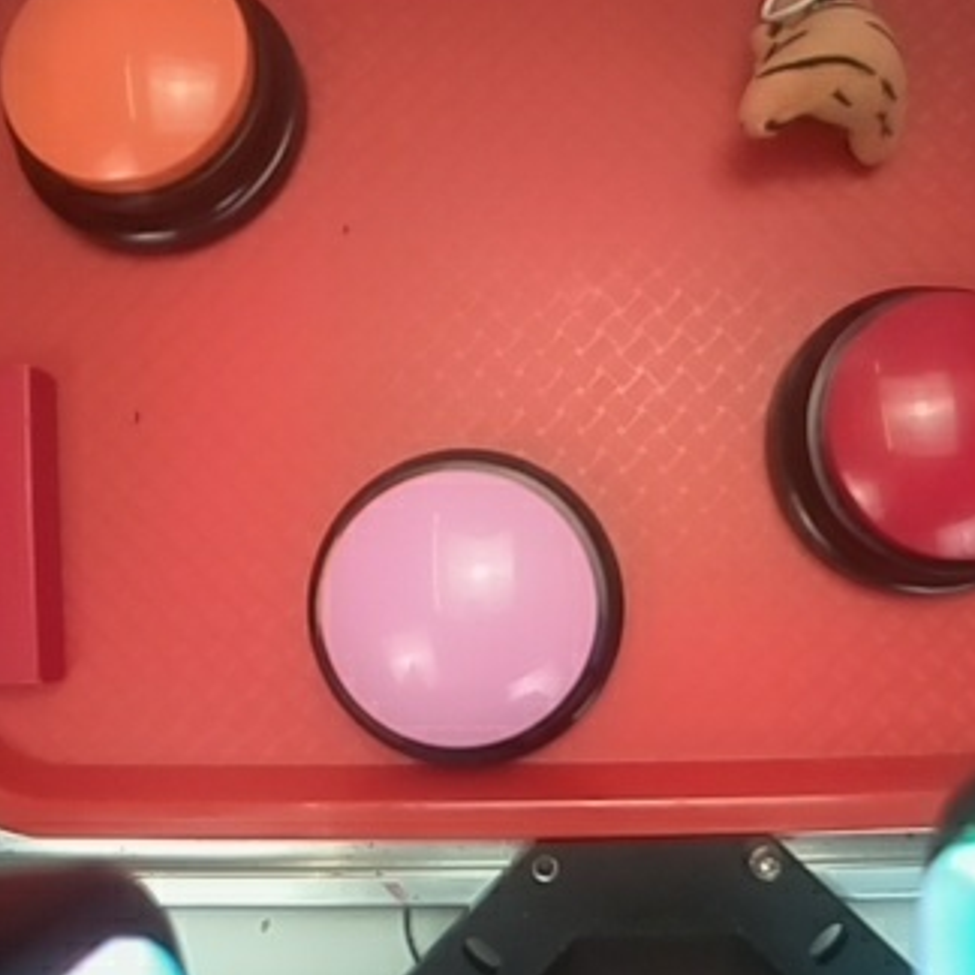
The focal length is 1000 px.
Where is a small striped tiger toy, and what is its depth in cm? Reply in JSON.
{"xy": [826, 67], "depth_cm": 25.5}
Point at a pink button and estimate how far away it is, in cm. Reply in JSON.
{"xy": [464, 606], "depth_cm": 25.1}
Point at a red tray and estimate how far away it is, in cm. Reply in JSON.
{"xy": [558, 167], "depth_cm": 29.4}
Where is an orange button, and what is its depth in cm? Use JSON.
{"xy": [133, 73], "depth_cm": 26.0}
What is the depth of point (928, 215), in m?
0.294
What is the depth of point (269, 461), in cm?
28.8
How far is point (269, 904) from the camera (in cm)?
28.2
